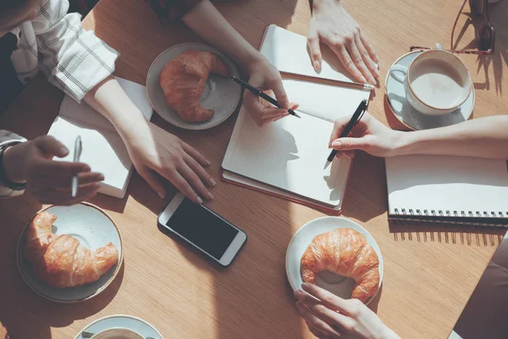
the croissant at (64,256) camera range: 103.2 cm
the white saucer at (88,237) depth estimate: 108.1 cm
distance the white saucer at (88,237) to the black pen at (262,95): 33.8 cm
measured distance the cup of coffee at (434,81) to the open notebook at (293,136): 24.3 cm
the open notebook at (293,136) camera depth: 116.7 cm
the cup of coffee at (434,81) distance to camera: 117.5 cm
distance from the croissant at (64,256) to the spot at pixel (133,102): 26.9 cm
